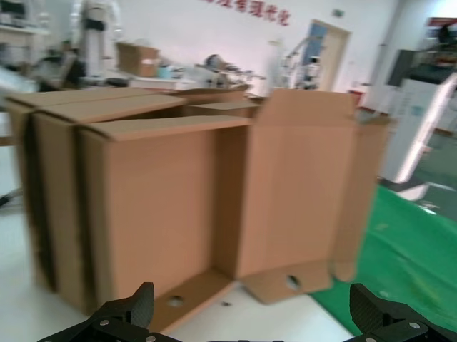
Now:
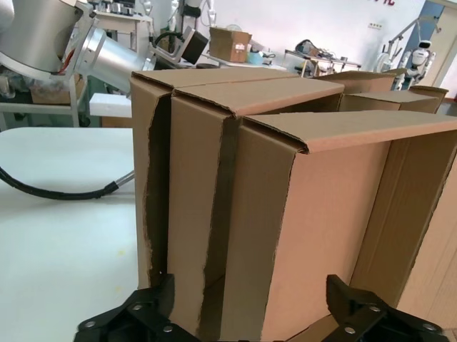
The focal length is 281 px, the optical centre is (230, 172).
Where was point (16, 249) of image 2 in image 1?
out of view
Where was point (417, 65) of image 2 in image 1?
[310, 77]
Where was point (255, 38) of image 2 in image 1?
[164, 53]
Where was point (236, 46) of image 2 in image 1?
[144, 61]
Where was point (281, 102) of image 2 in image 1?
[120, 114]
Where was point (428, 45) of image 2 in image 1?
[317, 60]
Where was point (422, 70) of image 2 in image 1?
[315, 81]
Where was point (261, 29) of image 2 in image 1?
[170, 44]
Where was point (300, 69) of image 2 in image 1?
[211, 81]
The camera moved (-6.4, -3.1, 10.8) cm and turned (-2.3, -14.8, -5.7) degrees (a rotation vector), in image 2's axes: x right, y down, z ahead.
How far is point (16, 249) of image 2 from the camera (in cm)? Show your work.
Same point in image 1: out of view, so can't triangulate
Depth by eye ~ 34.2 cm
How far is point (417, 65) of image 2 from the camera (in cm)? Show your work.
Same point in image 1: (310, 77)
Lens distortion: small
With the camera's turn undone = (310, 77) rotated by (2.3, 14.8, 5.7) degrees = (410, 65)
Shift in x = 410 - 417 = -7 px, too small to triangulate
Depth by eye ~ 504.0 cm
